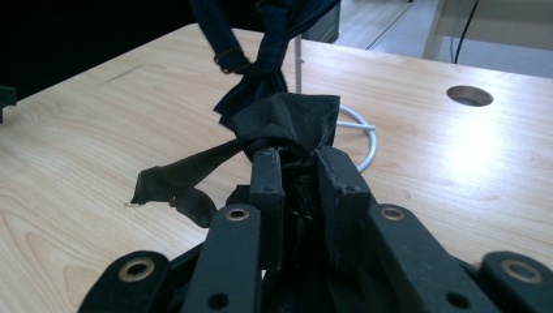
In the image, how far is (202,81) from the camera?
41.5cm

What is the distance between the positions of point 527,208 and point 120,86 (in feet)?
1.637

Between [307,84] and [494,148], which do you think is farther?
[307,84]

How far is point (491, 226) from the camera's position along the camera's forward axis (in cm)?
21.4

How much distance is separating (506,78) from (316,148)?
0.396m

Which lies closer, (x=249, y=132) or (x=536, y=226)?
(x=249, y=132)

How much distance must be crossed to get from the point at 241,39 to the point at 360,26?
2.101m

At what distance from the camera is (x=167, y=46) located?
20.97 inches

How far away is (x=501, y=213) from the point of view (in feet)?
0.727

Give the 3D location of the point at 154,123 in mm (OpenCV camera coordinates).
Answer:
(-148, -40, 345)

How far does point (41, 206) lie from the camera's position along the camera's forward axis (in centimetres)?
25.8

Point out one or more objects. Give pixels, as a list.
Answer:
- hanging tie (273, 42)

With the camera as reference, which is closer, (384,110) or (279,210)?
(279,210)

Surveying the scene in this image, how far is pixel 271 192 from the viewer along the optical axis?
0.076 meters

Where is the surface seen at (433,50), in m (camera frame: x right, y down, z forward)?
(0.757, -0.509, 1.352)

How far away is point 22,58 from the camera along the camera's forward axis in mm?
840

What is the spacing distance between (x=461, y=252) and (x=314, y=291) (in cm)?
17.5

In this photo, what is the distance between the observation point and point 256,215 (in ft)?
0.227
